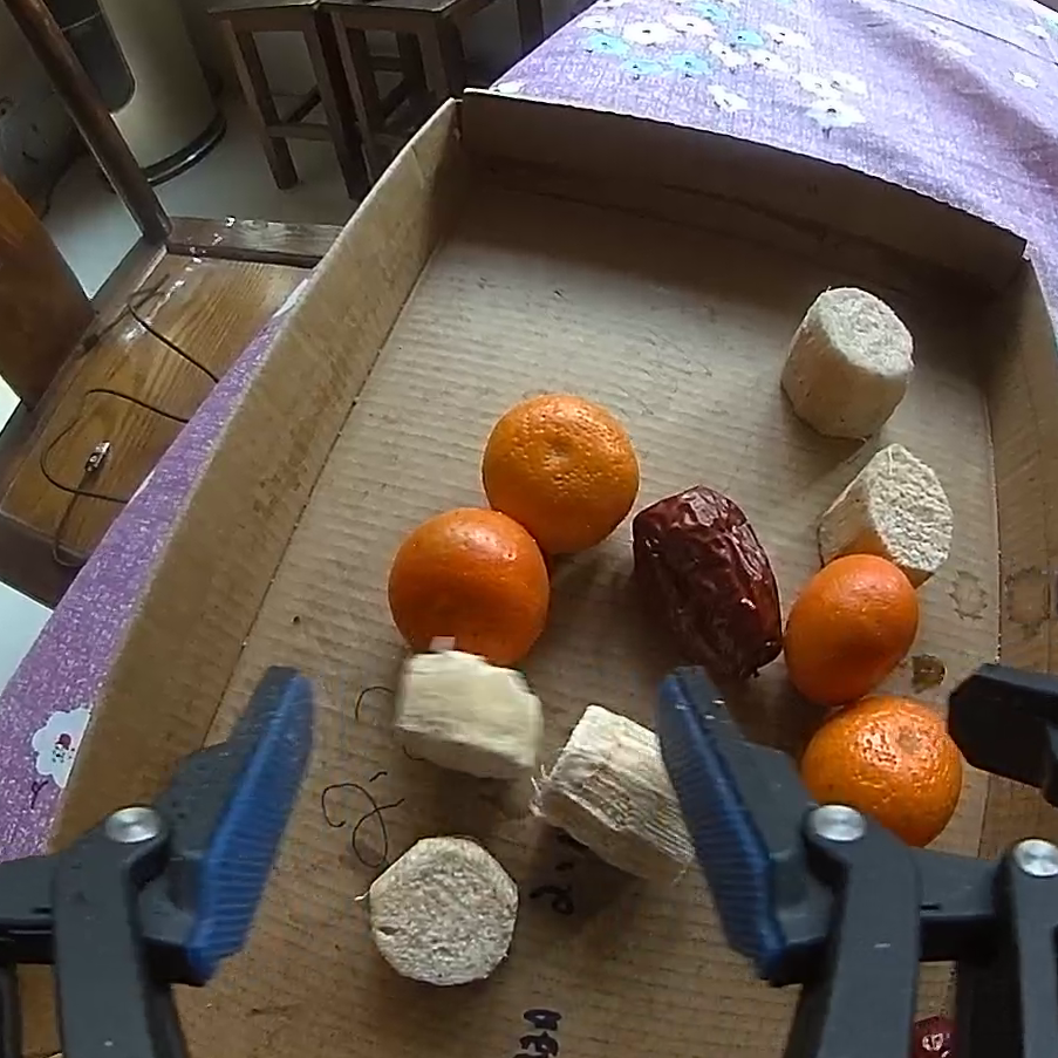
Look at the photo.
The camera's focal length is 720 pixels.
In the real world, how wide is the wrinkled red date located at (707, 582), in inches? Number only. 1.1
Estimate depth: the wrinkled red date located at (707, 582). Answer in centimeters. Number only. 14.5
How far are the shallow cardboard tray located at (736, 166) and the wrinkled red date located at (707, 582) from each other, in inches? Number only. 5.6
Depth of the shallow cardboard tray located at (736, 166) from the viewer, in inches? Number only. 8.1
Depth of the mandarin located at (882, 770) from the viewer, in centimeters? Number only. 11.8
